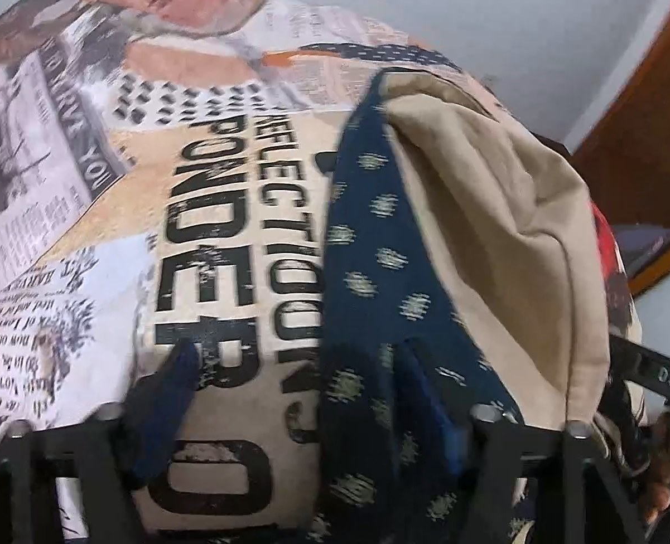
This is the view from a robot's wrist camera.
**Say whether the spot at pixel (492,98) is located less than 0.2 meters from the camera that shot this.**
no

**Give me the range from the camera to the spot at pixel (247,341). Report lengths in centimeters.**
11.7

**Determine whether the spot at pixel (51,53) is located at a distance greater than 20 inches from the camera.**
no

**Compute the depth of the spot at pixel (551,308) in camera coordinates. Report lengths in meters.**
0.131

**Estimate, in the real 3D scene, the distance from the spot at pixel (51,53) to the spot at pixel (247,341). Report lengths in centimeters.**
30.2

